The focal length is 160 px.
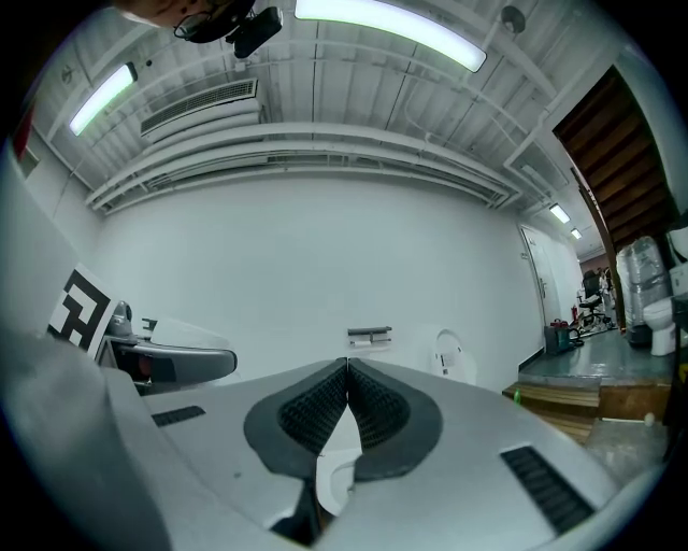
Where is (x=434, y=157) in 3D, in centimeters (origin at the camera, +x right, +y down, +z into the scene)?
(93.9, -126.3, 139.1)

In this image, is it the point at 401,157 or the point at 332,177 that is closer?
the point at 401,157

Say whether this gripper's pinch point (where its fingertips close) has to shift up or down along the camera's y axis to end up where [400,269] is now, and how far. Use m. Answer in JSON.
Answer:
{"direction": "up", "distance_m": 0.102}

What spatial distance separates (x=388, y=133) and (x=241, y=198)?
1492mm

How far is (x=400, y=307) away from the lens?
4.057 ft

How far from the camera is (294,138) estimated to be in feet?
4.416

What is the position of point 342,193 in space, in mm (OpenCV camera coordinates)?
(-48, -815, 1507)

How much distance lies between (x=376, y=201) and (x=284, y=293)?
122.1cm

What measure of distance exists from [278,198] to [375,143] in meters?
1.190

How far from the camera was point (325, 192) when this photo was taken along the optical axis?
4.855 ft

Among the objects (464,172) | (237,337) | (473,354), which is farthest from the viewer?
(464,172)

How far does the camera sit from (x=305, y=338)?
1066 mm

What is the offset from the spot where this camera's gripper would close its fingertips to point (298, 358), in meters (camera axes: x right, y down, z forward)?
(-0.328, 0.519, 0.910)

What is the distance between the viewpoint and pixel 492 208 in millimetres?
1944

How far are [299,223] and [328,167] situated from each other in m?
0.667

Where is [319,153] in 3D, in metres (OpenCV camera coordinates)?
(-0.267, -1.188, 1.352)

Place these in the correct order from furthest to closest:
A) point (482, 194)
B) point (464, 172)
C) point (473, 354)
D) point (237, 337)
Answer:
point (482, 194)
point (464, 172)
point (473, 354)
point (237, 337)

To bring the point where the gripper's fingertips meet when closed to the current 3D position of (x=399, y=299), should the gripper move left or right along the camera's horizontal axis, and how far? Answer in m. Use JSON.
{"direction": "right", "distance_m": 0.423}

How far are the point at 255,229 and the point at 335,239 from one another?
0.703 metres

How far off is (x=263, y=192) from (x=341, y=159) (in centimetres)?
84.7

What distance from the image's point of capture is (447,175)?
1645 millimetres

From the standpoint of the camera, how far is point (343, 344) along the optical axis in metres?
1.093

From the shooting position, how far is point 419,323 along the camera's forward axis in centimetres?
122.0

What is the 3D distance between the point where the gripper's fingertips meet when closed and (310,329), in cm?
106.5

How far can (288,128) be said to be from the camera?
1017 millimetres

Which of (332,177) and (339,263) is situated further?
(332,177)
